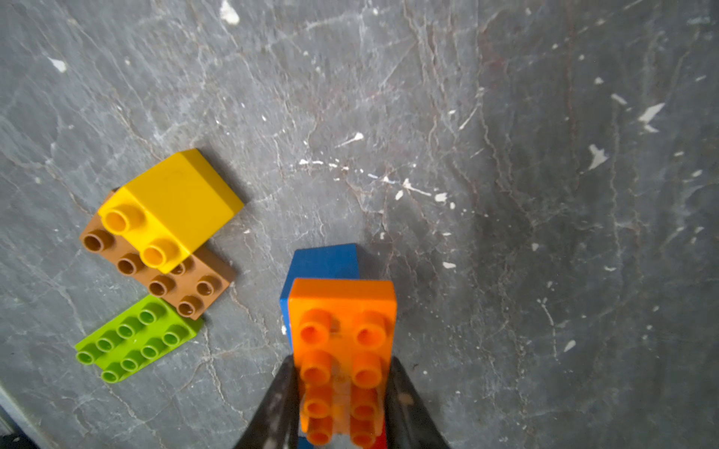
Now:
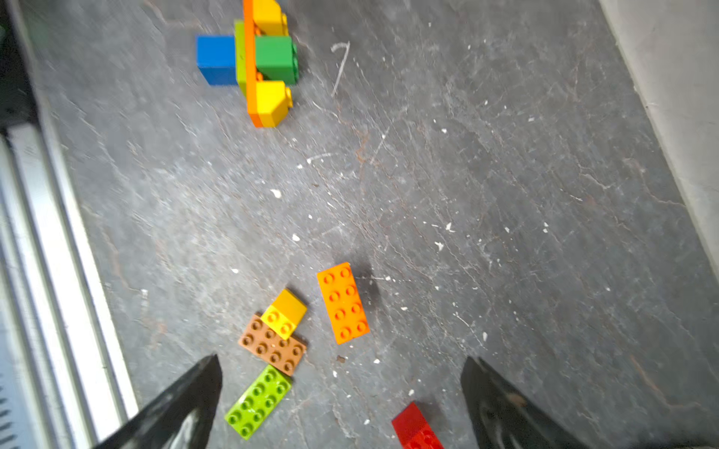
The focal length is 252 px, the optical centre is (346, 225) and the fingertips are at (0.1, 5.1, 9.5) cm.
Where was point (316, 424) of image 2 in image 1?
[243, 381]
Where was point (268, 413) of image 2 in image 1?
[160, 354]
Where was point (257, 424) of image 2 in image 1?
[136, 368]
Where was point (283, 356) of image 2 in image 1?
[179, 287]
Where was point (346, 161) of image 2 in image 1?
out of view
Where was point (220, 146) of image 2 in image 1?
out of view
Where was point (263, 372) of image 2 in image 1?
[141, 302]
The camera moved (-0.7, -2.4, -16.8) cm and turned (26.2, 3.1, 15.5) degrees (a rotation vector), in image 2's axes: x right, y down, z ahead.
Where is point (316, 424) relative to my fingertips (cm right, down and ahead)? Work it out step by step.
In image 1: (243, 381)
Lens distortion: small
Corrected for the turn = (243, 381) rotated by (-26.2, -3.1, -15.5) degrees = (252, 689)
Disparity in y = 689 - 424 = 265 px
Pixels from centre = 689 - 225 = 464 px
Depth = (focal length × move down - pixels from centre × move ahead) / disparity = (252 × (-2.4) - 464 × (-16.8)) / 265 = (-604.8 - (-7795.2)) / 265 = 7190.4 / 265 = 27.1 cm
Right of the camera ≈ -3.2 cm
Down from the camera ≈ 19.9 cm
From the fingertips = (right, down, depth) - fingertips = (-3.2, 19.9, 27.1) - (0.1, 5.1, 9.5) = (-3.3, 14.8, 17.6) cm
Between the fingers? no
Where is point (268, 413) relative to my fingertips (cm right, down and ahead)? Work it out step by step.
In image 1: (160, 354)
Lens distortion: small
Corrected for the turn = (160, 354) rotated by (-26.2, -3.1, -15.5) degrees = (107, 677)
Disparity in y = 677 - 413 = 264 px
Pixels from centre = 677 - 225 = 452 px
Depth = (focal length × move down - pixels from centre × move ahead) / disparity = (252 × (-2.4) - 452 × (-16.8)) / 264 = (-604.8 - (-7593.6)) / 264 = 6988.8 / 264 = 26.5 cm
Right of the camera ≈ -8.1 cm
Down from the camera ≈ 18.5 cm
From the fingertips = (right, down, depth) - fingertips = (-8.1, 18.5, 26.5) - (0.1, 5.1, 9.5) = (-8.2, 13.4, 17.0) cm
Between the fingers? no
